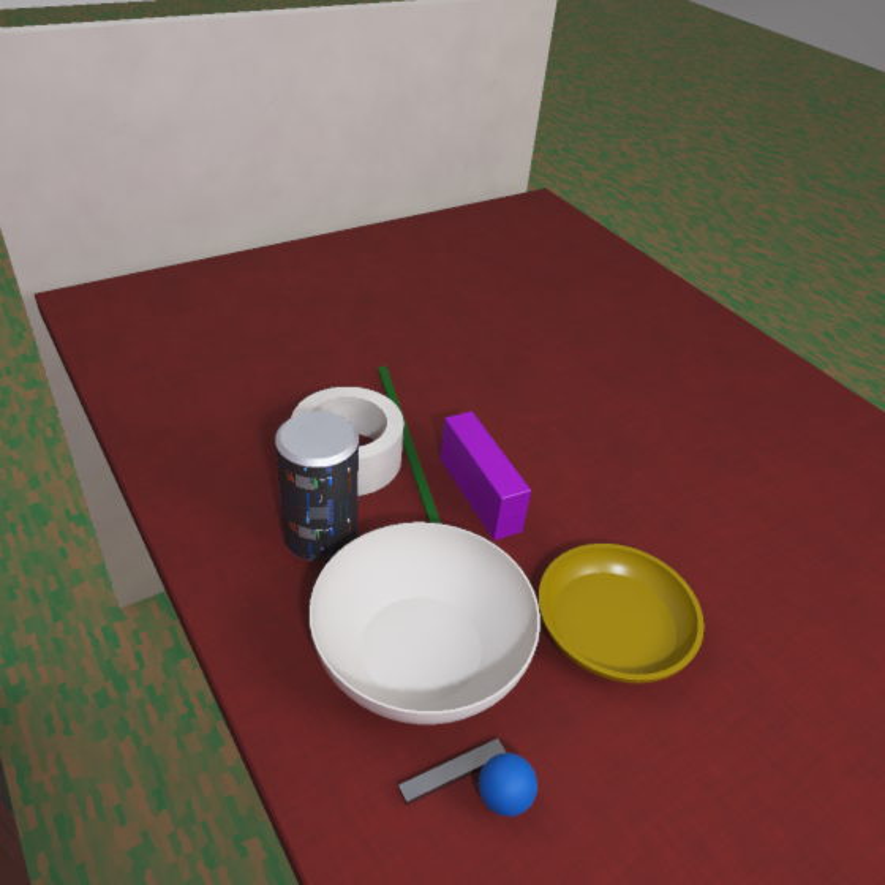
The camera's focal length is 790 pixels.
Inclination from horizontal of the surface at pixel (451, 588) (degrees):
33
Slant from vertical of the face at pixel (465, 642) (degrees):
90
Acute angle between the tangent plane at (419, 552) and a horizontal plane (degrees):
55
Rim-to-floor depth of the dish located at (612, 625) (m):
0.020
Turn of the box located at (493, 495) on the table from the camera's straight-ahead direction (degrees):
30
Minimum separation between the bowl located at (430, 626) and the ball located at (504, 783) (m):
0.030
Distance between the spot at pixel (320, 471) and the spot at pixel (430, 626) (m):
0.156
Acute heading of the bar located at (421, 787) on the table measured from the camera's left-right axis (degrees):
28
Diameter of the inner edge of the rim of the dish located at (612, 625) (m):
0.126
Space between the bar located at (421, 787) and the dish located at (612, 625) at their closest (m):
0.086
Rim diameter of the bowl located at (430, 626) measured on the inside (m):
0.169
